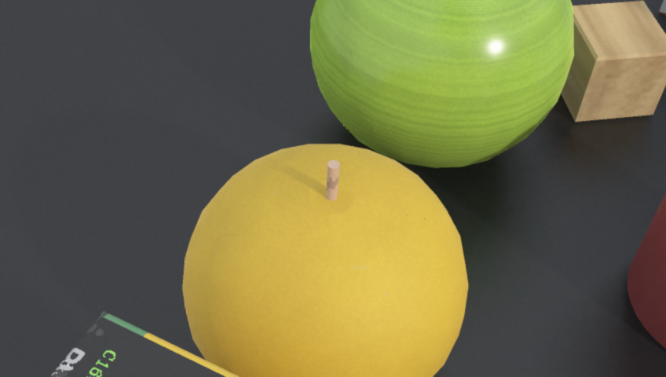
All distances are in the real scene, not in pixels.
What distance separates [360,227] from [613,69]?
0.139 m

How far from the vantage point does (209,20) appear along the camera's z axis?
1.098 ft

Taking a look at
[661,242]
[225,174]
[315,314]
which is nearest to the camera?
[315,314]

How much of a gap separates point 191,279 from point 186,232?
0.065 meters

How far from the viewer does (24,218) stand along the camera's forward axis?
267mm

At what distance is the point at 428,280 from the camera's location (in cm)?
19.3

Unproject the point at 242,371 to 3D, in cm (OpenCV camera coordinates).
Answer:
(-2.0, 4.0, 19.5)

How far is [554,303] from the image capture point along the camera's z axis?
0.840 feet

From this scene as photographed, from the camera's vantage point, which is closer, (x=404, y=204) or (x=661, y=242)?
(x=404, y=204)

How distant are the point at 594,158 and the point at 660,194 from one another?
2.4cm

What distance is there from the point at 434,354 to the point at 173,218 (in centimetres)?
10.4

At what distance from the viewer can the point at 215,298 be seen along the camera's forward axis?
0.194 metres

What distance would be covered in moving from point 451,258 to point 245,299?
4.7 centimetres

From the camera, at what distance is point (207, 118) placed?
0.982ft

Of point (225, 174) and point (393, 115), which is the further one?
point (225, 174)

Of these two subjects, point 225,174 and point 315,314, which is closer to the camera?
point 315,314

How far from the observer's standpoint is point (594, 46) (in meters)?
0.289

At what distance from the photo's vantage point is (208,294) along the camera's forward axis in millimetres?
196

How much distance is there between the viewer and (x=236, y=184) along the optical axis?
0.206m

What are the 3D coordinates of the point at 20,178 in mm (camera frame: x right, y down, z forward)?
(-97, -3, 278)

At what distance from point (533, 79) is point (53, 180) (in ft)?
0.485

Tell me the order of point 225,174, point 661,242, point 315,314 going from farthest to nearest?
point 225,174 → point 661,242 → point 315,314

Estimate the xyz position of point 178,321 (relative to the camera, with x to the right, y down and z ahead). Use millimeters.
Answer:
(-42, 36, 246)
